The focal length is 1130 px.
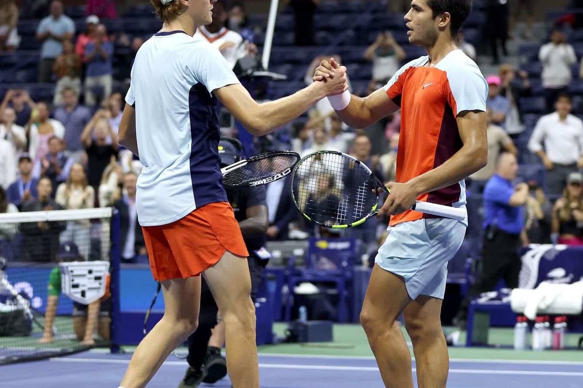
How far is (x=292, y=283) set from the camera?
1426cm

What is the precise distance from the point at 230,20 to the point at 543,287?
1007 centimetres

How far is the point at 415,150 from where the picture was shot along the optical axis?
511cm

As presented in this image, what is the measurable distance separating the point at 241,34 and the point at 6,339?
411 cm

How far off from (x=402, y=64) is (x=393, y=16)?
2.95 meters

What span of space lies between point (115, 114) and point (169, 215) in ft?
42.6

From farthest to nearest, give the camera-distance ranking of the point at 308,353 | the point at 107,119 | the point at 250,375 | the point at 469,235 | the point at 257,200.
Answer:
the point at 107,119
the point at 469,235
the point at 308,353
the point at 257,200
the point at 250,375

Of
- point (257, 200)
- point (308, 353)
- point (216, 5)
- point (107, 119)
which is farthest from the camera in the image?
point (107, 119)

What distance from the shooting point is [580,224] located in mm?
14139

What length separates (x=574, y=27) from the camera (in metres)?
20.8

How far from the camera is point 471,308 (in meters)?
11.7

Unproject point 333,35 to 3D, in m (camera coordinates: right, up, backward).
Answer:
(0.85, 3.19, -22.78)

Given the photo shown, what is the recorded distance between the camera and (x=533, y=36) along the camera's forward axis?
22.0 m

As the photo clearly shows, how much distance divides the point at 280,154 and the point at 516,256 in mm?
7603

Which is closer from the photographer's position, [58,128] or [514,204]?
[514,204]

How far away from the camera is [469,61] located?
5.04m

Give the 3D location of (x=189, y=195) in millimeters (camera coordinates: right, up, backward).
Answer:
(-451, -5, -5021)

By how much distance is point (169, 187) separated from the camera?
5.03 m

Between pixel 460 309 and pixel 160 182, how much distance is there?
8.55m

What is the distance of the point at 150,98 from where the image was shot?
510 cm

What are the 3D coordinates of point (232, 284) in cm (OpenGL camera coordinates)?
(-26, -40, -503)

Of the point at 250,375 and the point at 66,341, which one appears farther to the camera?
the point at 66,341

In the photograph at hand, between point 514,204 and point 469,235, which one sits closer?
point 514,204
